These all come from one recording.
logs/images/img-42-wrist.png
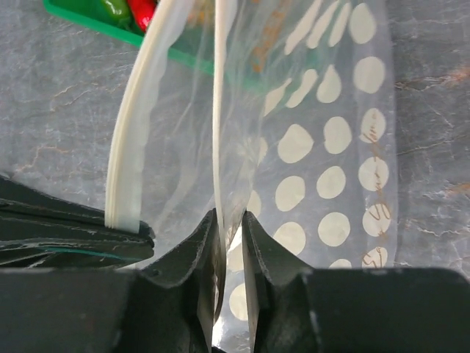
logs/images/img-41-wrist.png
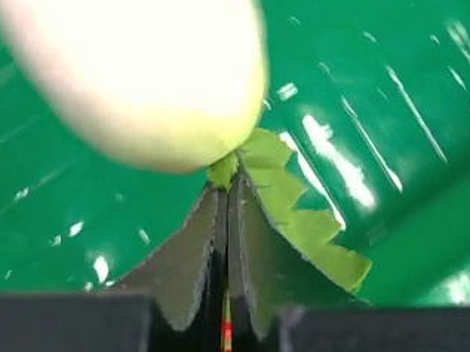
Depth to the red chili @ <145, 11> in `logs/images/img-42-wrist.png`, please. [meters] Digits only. 0.326
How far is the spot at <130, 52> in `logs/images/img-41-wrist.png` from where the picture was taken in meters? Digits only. 0.129
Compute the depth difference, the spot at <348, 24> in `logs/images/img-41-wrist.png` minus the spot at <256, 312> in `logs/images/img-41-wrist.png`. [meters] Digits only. 0.194
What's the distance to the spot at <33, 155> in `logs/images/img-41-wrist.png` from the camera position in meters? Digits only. 0.252
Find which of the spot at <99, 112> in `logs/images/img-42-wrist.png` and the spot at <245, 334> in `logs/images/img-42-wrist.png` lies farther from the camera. spot at <99, 112> in `logs/images/img-42-wrist.png`
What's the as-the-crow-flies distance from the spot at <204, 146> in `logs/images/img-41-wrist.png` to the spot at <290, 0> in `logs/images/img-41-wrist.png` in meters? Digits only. 0.146
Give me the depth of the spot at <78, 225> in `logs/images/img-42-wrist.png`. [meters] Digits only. 0.108
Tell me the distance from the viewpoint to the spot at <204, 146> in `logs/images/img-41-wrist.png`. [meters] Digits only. 0.138
